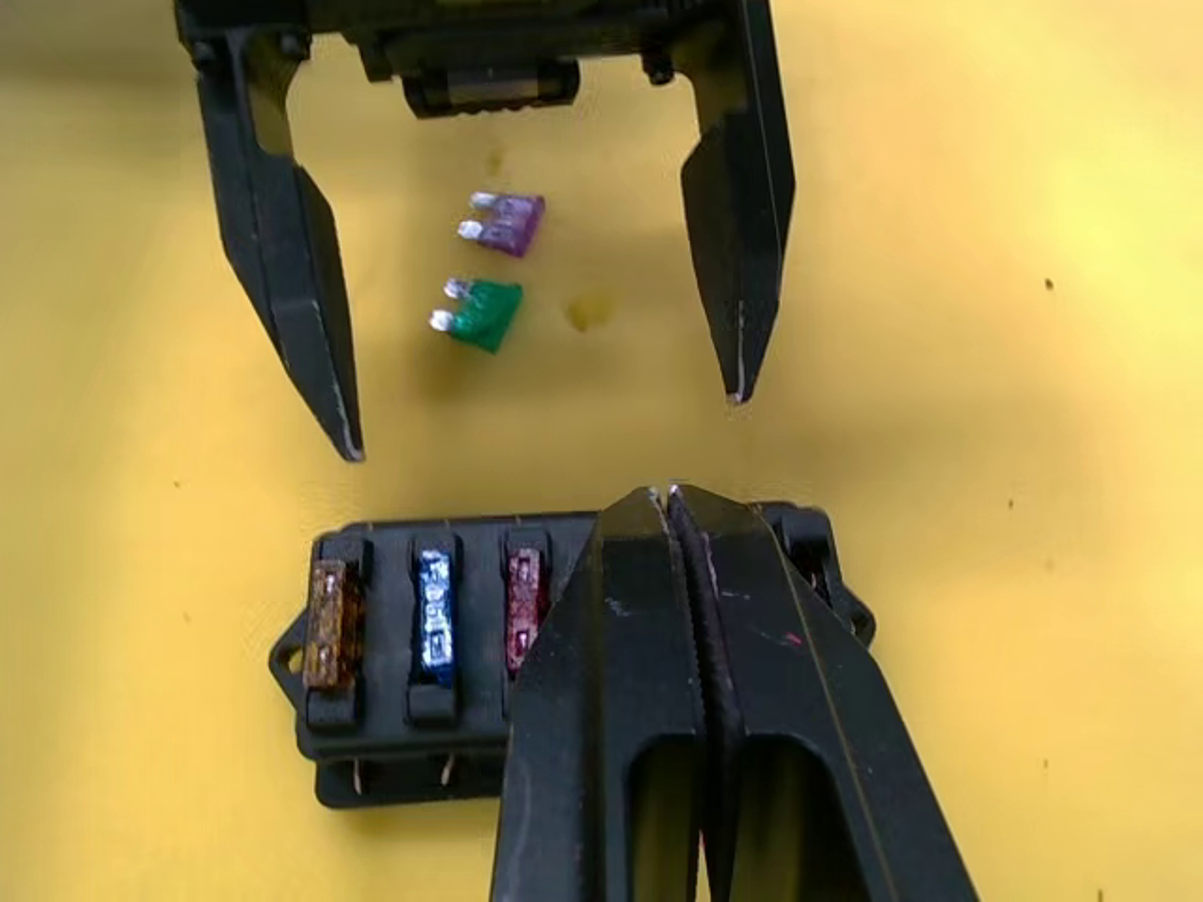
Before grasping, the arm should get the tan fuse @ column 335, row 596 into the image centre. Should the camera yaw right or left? Left
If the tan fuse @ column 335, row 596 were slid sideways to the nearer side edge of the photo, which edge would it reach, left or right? Left
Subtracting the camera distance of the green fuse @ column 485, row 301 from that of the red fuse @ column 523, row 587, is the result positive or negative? Negative
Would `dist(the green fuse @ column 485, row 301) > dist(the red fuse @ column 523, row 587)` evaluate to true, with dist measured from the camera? Yes
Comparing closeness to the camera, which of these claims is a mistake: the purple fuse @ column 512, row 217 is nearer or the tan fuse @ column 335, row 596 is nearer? The purple fuse is nearer
